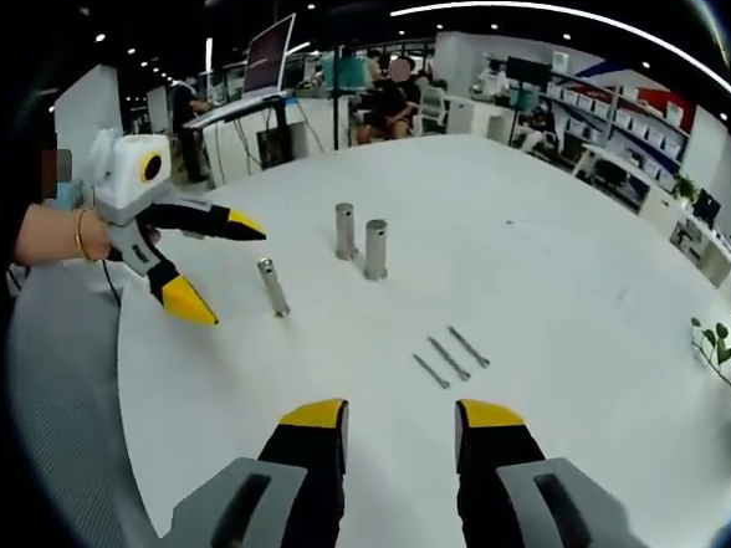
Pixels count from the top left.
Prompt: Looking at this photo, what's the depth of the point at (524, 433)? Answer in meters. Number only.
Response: 0.065

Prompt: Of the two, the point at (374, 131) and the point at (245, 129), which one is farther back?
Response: point at (374, 131)

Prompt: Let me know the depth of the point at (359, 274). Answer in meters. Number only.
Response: 0.289

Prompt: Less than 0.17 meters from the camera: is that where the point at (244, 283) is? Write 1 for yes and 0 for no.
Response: 0

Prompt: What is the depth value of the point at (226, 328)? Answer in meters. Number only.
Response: 0.235

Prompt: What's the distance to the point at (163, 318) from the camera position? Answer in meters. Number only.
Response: 0.242

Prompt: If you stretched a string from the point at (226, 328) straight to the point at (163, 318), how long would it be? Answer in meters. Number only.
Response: 0.102

